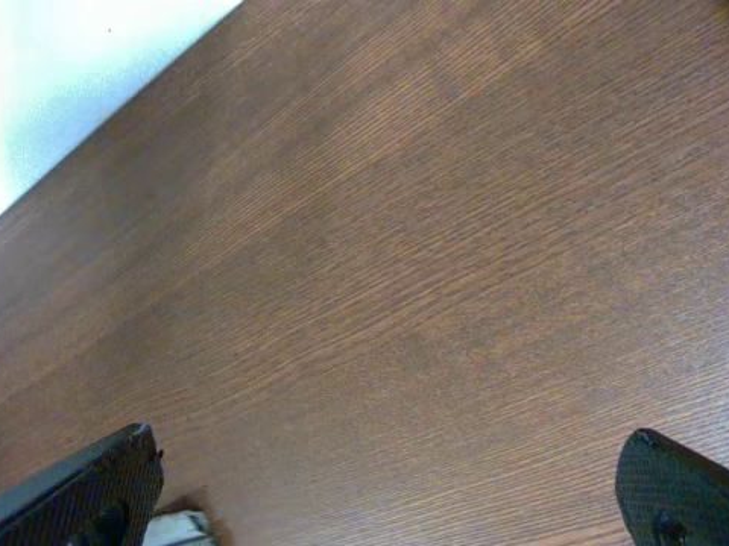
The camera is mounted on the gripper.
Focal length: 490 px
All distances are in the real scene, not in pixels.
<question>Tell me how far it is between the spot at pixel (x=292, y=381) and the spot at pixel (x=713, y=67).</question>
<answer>0.303 m</answer>
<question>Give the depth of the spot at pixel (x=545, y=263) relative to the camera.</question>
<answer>0.270 m</answer>
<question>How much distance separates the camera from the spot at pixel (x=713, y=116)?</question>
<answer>0.235 m</answer>
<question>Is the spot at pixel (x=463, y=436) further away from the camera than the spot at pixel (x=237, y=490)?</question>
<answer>nope</answer>
